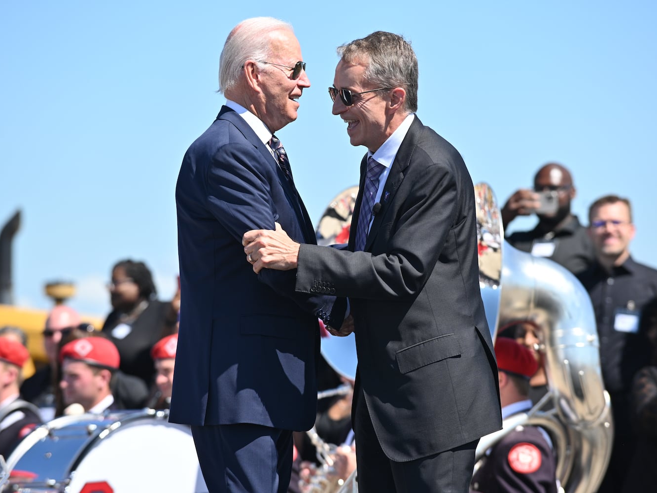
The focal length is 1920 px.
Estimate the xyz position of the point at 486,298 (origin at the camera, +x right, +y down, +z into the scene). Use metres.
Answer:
(0.72, 0.24, 8.78)

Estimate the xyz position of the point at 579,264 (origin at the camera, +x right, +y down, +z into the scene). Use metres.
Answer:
(1.62, 0.11, 12.45)

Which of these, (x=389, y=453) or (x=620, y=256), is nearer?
(x=389, y=453)

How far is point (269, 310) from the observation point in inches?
241

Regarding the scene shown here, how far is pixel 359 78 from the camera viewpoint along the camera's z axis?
6207mm

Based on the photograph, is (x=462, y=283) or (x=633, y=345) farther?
(x=633, y=345)

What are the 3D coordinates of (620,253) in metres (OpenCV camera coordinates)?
(1.82, 0.04, 11.99)

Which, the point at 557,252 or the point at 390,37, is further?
the point at 557,252

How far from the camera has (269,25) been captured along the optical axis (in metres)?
6.66

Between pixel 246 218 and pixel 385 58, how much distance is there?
2.41 feet

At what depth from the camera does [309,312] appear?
20.1 ft

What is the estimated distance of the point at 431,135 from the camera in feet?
20.3

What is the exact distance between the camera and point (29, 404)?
540 inches

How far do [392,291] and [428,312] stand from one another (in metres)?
0.19

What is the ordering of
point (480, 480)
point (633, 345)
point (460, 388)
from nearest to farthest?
point (460, 388), point (480, 480), point (633, 345)

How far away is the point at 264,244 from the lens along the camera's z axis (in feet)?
18.8

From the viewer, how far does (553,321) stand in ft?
32.1

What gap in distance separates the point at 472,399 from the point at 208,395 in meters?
0.83

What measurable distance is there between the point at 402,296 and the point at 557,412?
410 centimetres

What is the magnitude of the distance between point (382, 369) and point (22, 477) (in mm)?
4387

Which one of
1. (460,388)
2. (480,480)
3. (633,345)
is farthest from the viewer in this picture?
(633,345)

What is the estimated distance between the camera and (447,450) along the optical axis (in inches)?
227

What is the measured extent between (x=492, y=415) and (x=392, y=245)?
62 cm
